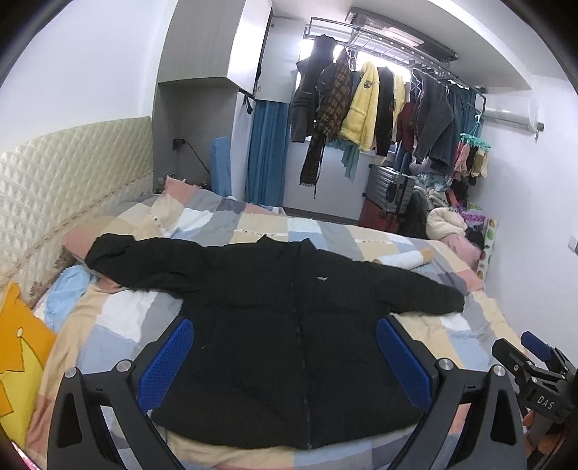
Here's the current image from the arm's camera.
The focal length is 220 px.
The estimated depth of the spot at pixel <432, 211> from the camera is 1.81 m.
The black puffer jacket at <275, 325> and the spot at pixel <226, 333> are 0.12 m apart.
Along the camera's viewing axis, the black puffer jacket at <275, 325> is 0.51 m out.
